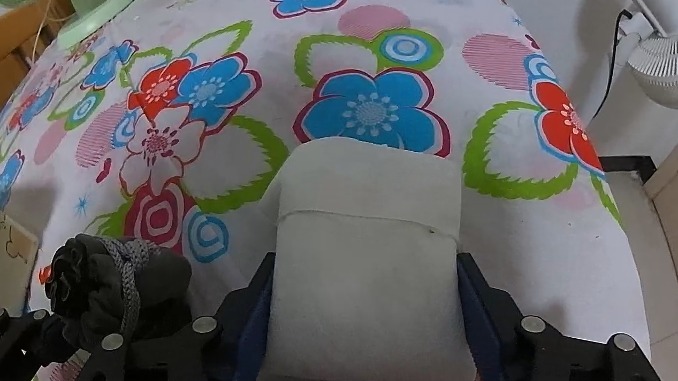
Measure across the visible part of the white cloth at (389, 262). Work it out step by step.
Real span ≈ 5.7 cm
Edges: (276, 259), (455, 264)
Apparent span = √((455 − 276)² + (264 − 259)²) = 179 px
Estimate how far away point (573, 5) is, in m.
0.470
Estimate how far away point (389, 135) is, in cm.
16.2
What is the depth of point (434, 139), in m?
0.159
